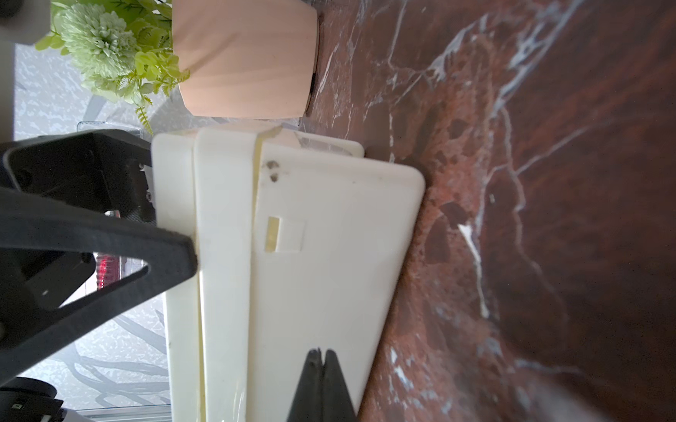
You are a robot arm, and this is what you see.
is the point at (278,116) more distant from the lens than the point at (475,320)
Yes.
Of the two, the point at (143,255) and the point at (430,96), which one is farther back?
Probably the point at (430,96).
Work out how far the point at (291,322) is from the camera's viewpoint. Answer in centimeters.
It's 11.0 centimeters away.
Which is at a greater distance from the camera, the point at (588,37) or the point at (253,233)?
That's the point at (253,233).
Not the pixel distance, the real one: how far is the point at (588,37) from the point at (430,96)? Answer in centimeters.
Around 5.5 centimeters.
